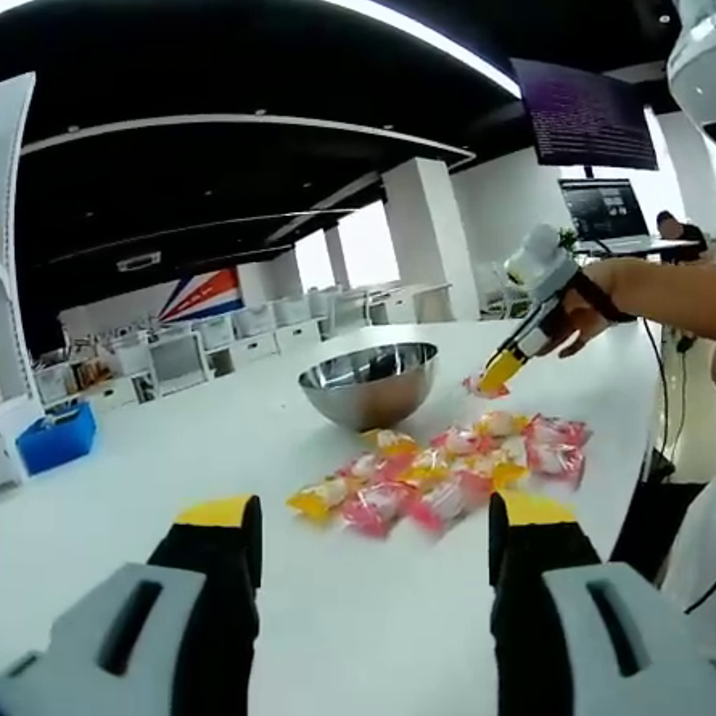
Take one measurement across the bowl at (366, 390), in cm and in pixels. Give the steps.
Actual size ≈ 15.6 cm
Edge pixels: (308, 396), (432, 380)
Size in the image = √((432 − 308)² + (396 − 380)²) = 125 px
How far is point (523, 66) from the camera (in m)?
0.712
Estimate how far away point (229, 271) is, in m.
5.958
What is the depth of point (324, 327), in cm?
300.0
